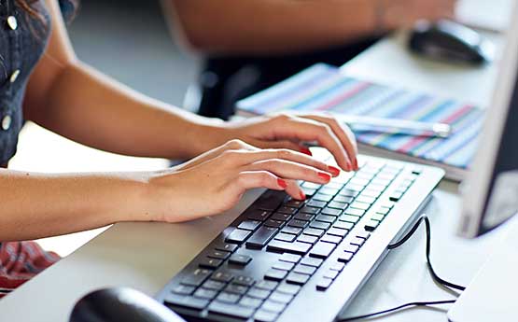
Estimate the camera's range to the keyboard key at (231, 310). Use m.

1.024 m

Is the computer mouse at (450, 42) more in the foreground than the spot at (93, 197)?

nope

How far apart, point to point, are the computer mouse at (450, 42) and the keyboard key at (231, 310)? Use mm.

781 mm

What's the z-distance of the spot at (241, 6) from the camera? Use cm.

194.4 cm

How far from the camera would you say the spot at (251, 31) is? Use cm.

193.6 cm

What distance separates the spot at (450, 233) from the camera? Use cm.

121.5 cm

